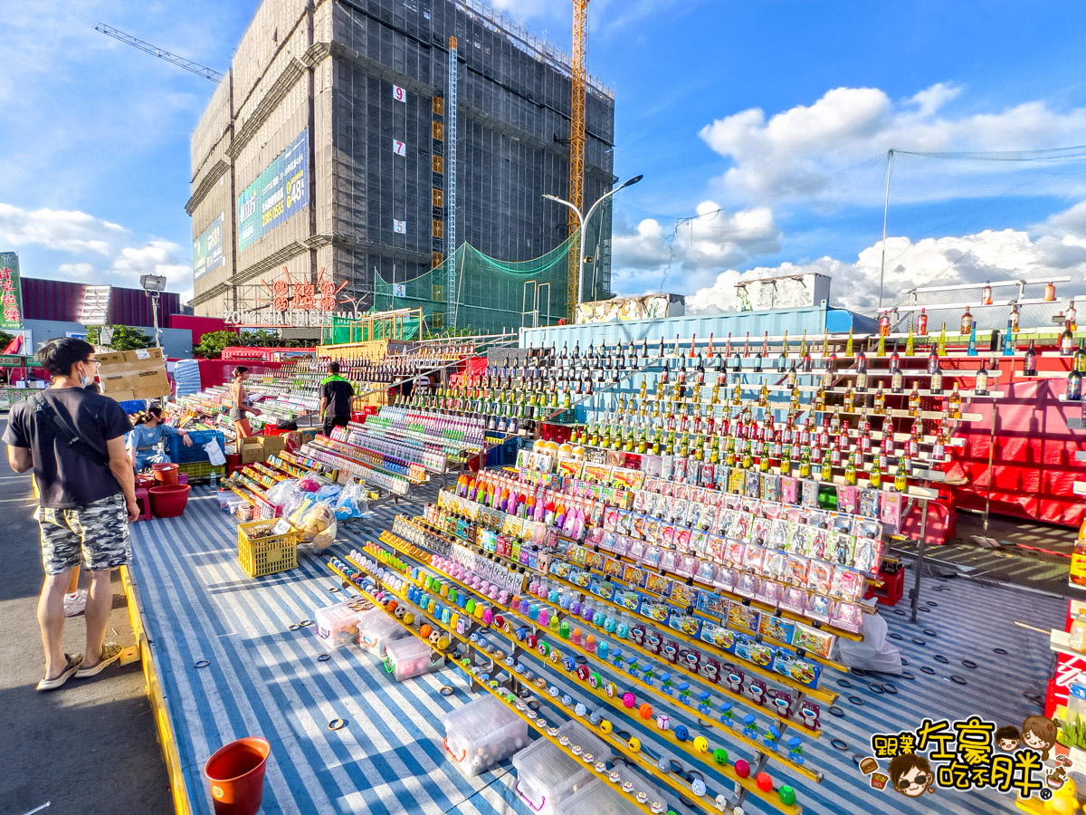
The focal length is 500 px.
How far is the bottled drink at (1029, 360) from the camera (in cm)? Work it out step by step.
Opposite edges: (1030, 340), (1030, 376)
Actual span ~ 25.8 cm
Span in pixels = 376 - 340 = 36 px
Distance from the camera = focal length * actual span / span in pixels = 500 * 25.8 / 36 = 358.3 cm
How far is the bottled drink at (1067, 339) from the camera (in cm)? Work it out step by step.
Opposite edges: (1066, 320), (1066, 355)
Actual span ~ 24.3 cm
Span in pixels = 355 - 320 = 35 px
Distance from the camera = focal length * actual span / span in pixels = 500 * 24.3 / 35 = 347.1 cm
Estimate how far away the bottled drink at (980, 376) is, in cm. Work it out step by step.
Opposite edges: (982, 360), (981, 395)
Actual span ~ 26.0 cm
Span in pixels = sqrt((982 - 981)**2 + (395 - 360)**2) = 35 px
Distance from the camera = focal length * actual span / span in pixels = 500 * 26.0 / 35 = 371.4 cm
